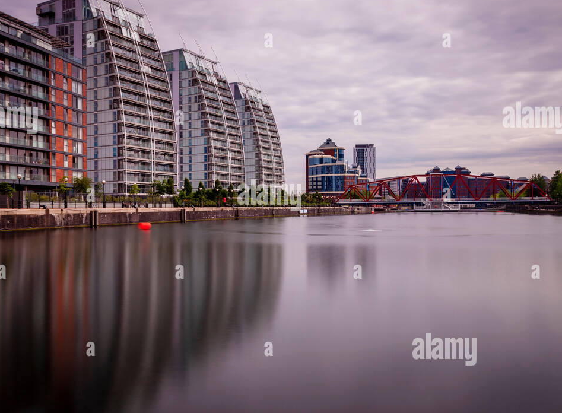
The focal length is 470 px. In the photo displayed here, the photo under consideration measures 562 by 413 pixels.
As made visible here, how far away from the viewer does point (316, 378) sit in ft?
27.8

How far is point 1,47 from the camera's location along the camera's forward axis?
75778 mm

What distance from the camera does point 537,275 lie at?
2229cm

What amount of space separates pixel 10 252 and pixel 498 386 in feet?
98.0

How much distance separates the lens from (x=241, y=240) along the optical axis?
45329 millimetres

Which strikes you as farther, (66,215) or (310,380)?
(66,215)

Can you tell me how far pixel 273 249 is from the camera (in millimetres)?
35745

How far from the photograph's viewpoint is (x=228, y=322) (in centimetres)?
1261

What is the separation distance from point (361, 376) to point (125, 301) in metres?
9.20

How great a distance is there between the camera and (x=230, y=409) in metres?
7.02

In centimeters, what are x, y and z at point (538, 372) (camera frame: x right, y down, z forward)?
(491, 318, 900)

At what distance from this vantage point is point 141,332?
11.3 meters

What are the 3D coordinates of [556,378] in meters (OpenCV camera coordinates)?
(5.10, 3.18, 8.73)

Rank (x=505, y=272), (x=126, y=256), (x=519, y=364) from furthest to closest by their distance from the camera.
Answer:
(x=126, y=256)
(x=505, y=272)
(x=519, y=364)

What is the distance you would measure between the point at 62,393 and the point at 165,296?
8627mm

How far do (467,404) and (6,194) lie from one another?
235 ft

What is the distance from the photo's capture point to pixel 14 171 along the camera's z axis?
77.2 meters

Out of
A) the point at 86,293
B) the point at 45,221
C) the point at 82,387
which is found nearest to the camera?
the point at 82,387

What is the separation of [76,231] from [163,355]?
49892 mm

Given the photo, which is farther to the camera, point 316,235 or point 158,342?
point 316,235

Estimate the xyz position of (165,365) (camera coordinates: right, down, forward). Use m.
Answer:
(-2.23, 3.07, 8.89)

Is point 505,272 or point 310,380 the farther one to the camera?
point 505,272

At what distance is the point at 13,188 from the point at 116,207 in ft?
48.3
